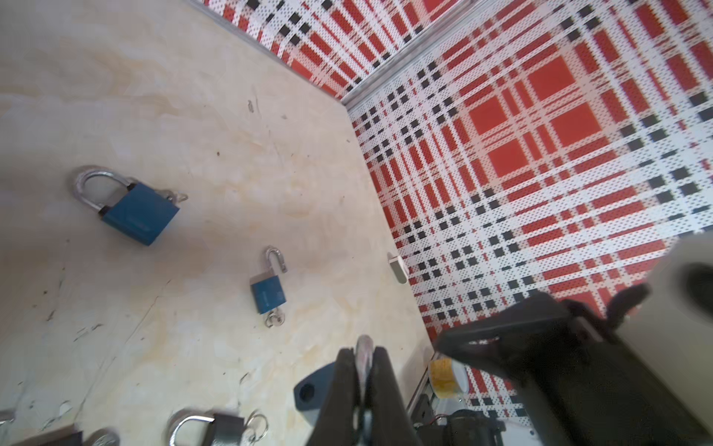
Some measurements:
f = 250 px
**Question:** From where the camera stands, is the spot at pixel (300,246) or the spot at pixel (450,383) closer?
[a] the spot at pixel (450,383) [b] the spot at pixel (300,246)
**Answer:** [b] the spot at pixel (300,246)

**Question:** What is the depth value of the spot at pixel (231,370)?
[a] 10.0 in [b] 4.3 in [c] 2.8 in [d] 6.5 in
**Answer:** [a] 10.0 in

**Question:** Can you estimate how far the spot at pixel (632,111) is from the spot at pixel (231,370)?
[a] 31.9 in [b] 15.4 in
**Answer:** [a] 31.9 in

**Question:** Depth of the spot at pixel (604,93) from the viewer?
[a] 32.7 in [b] 20.9 in
**Answer:** [b] 20.9 in

**Question:** Camera-to-spot at pixel (605,125) range?
[a] 33.5 in [b] 20.9 in [c] 85.6 in [d] 53.5 in
**Answer:** [b] 20.9 in

**Question:** Guess how far the spot at pixel (178,43) is from the lens.
[a] 13.6 in [b] 8.7 in
**Answer:** [a] 13.6 in

